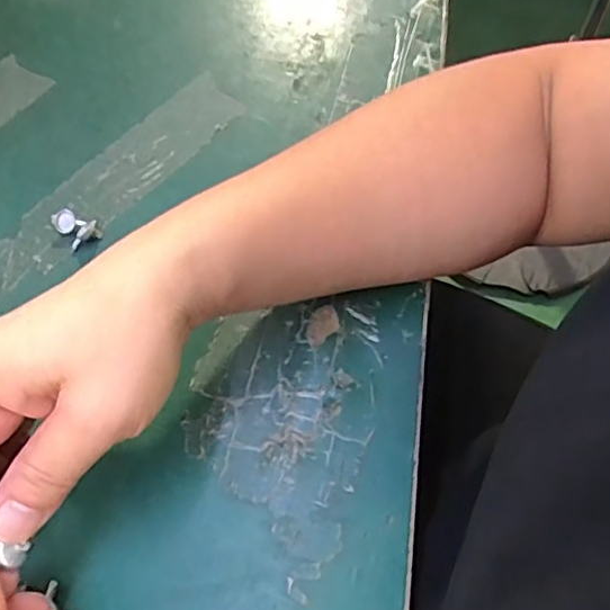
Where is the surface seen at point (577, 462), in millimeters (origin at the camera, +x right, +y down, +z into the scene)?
(90, 51, 217)

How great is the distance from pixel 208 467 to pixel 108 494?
4.2 cm

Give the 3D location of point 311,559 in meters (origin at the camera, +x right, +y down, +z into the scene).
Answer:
(0.003, 0.100, 0.265)

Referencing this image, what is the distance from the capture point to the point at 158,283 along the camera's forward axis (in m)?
0.228

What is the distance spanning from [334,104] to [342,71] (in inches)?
1.07

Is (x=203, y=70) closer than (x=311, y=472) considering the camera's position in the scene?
No

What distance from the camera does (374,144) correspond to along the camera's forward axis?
273 millimetres

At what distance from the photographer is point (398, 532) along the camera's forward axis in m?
0.269

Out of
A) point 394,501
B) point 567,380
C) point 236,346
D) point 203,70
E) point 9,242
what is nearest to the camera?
point 567,380

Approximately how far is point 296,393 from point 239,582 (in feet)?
0.262

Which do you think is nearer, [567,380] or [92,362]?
[92,362]

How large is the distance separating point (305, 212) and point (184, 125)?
156mm

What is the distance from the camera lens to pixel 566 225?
0.306 metres

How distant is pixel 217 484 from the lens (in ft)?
0.919

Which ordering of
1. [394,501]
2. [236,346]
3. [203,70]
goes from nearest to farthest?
[394,501] < [236,346] < [203,70]

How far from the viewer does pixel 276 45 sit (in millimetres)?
408

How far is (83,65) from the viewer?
0.402m

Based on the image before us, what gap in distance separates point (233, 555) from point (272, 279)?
0.111 metres

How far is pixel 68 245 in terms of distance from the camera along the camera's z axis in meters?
0.339

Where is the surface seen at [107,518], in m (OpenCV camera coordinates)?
(-0.081, 0.087, 0.275)

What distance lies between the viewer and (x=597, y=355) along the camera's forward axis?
9.45 inches

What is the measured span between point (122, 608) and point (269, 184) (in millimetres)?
174

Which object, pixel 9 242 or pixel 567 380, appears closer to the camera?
pixel 567 380
